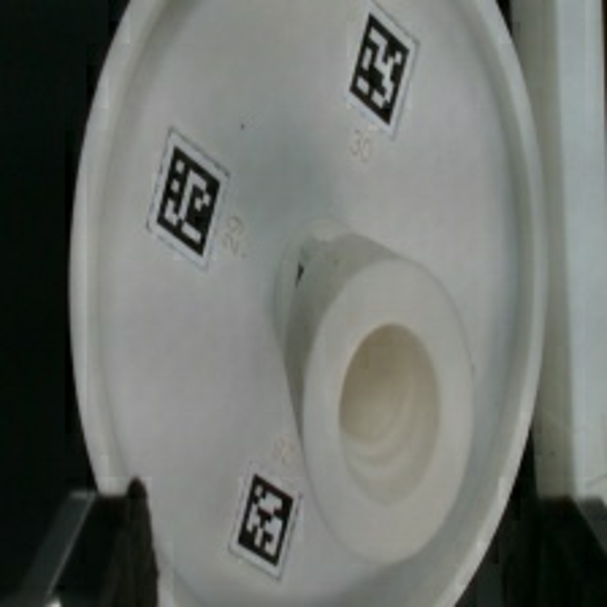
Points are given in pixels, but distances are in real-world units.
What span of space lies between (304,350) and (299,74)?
100 millimetres

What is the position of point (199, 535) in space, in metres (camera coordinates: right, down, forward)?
(-0.050, 0.061, 0.196)

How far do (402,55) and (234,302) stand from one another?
9.6 centimetres

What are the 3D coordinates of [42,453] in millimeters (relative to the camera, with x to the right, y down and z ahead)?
(-115, 38, 185)

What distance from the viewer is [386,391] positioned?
0.403ft

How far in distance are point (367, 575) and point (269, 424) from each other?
6.5 cm

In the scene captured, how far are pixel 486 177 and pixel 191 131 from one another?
13.3cm

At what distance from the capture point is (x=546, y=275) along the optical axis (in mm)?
196

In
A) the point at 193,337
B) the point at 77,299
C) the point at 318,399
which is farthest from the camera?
the point at 193,337

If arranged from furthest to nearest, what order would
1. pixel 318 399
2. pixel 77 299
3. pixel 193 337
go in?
pixel 193 337, pixel 77 299, pixel 318 399

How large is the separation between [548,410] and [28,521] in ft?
0.79

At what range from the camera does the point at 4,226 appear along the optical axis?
0.574ft

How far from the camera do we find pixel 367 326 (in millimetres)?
100

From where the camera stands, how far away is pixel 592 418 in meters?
0.19

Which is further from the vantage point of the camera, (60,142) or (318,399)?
(60,142)

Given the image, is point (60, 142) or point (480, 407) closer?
point (60, 142)

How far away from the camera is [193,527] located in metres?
0.20

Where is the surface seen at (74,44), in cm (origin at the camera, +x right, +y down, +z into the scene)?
(-9.4, -5.7, 17.3)

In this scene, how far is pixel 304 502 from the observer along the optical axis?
203mm

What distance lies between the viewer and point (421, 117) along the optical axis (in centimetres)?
19.3

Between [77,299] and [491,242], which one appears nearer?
[77,299]

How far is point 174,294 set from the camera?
18.5cm
